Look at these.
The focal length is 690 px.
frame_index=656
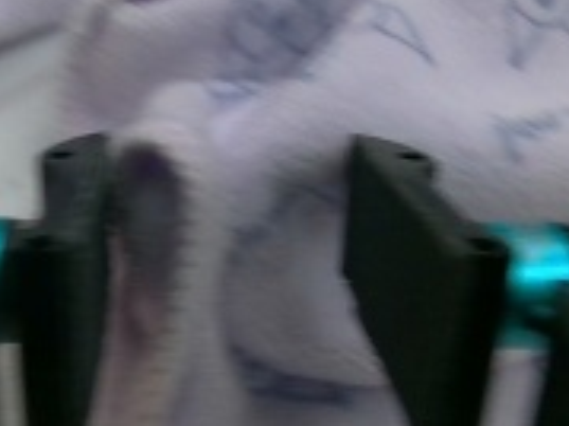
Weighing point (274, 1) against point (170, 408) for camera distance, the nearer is point (170, 408).
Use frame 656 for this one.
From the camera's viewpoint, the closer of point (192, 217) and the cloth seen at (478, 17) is point (192, 217).
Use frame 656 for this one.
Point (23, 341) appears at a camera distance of 2.8 in.
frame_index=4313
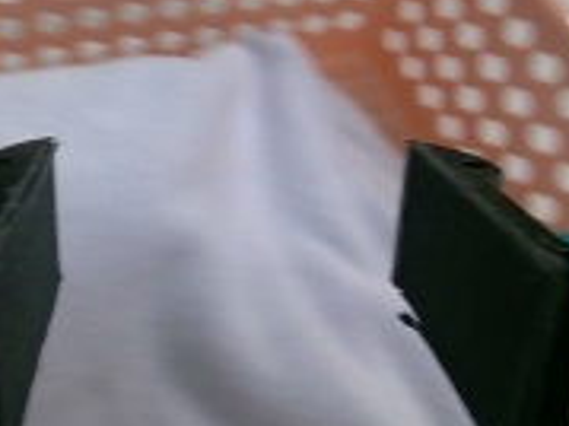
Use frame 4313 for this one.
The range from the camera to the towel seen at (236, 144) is 10.2 in.
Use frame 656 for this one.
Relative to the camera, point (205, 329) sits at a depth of 3.8 in.
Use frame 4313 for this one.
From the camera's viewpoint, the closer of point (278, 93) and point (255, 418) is point (255, 418).
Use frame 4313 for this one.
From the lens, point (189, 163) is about 9.9 in away.
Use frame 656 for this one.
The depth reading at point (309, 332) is 4.2 in.
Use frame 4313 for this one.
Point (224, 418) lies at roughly 8.3 in from the camera.
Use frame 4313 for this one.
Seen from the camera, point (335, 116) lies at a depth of 11.1 in.
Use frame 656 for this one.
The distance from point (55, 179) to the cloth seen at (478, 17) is 3.5 in.
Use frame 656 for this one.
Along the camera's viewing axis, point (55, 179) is 3.3 in out.
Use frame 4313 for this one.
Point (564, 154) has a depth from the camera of 8.7 in.
